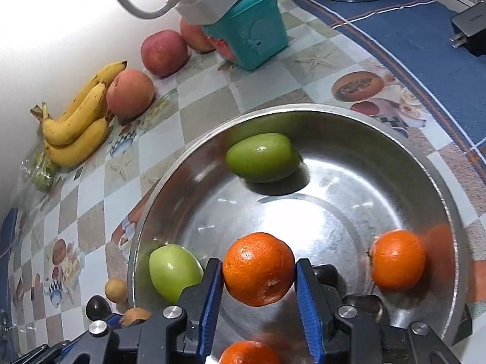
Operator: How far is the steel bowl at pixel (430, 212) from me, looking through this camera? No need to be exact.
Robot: Somewhere near 12 centimetres.
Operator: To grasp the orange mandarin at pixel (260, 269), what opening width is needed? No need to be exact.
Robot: That'd be about 3 centimetres.
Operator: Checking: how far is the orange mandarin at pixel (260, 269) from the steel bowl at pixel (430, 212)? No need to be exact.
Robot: Estimated: 11 centimetres.
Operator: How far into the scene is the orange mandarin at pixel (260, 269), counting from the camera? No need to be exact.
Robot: About 11 centimetres.
